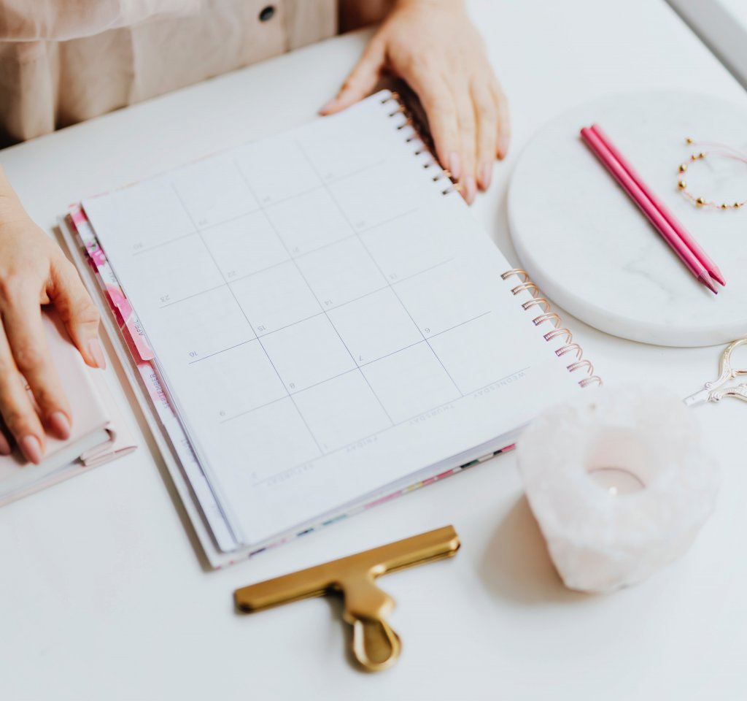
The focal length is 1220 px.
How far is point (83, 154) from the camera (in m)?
0.773
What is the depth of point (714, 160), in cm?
73.4
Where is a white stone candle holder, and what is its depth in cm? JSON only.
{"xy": [616, 483], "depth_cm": 60.1}
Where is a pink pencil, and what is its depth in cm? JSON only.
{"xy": [647, 208], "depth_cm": 70.9}
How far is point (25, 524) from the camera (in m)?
0.625
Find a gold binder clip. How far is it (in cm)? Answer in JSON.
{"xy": [357, 591], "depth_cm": 59.5}
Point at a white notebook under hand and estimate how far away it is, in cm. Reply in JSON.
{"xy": [330, 323], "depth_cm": 67.2}
